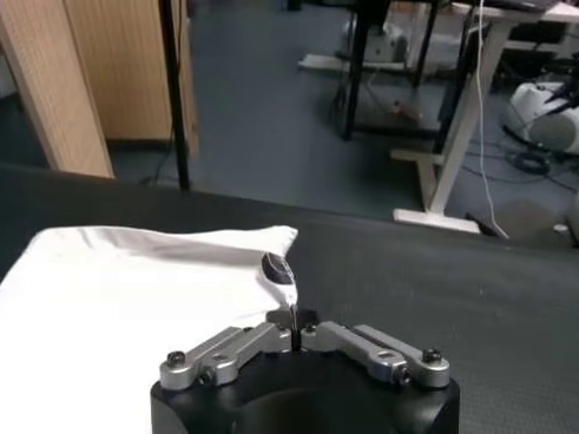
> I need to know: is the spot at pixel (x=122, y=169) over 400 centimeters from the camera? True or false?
false
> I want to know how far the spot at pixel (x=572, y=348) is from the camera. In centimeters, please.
21.5 centimeters
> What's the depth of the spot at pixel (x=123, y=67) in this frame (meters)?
1.604 meters
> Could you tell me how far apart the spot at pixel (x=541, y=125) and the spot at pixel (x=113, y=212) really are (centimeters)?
239.8 centimeters
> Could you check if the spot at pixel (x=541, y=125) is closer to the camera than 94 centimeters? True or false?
false
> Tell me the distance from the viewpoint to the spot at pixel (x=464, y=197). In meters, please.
1.816 meters
